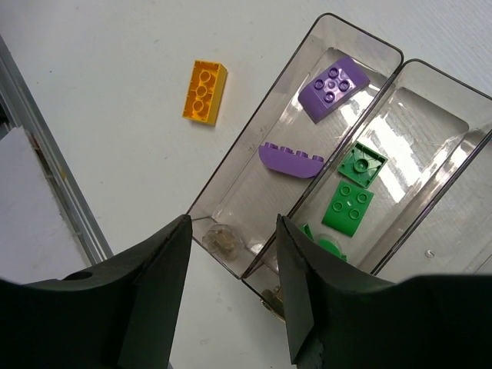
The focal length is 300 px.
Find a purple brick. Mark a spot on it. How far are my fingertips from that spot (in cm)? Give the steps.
Where the fingertips would meet: pixel (233, 222), depth ≈ 14.9 cm
Purple brick: pixel (344, 78), depth ≈ 27.4 cm
Ahead = object depth - fingertip depth = 27.4 - 14.9 = 12.5 cm
Right of the fingertips ≈ 9.6 cm
Down from the fingertips ≈ -11.8 cm
Straight-line distance = √(ahead² + right² + down²) = √(12.5² + 9.6² + (-11.8)²) = 19.7 cm
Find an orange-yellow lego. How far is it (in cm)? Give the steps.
Location: (209, 74)
Edges: (198, 121), (212, 62)
Size in the image = √((212 - 198)² + (121 - 62)²) = 61 px
Actual size ≈ 6.3 cm
Distance = focal length · actual size / size in the image = 300 · 6.3 / 61 = 31.0 cm
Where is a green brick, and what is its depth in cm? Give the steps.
Location: (350, 200)
Edges: (337, 230), (357, 187)
Size in the image = √((357 - 337)² + (230 - 187)²) = 47 px
Actual size ≈ 4.4 cm
Distance = focal length · actual size / size in the image = 300 · 4.4 / 47 = 28.1 cm
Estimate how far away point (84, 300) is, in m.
0.05
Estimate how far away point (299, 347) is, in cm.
8.8
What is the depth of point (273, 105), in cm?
31.8
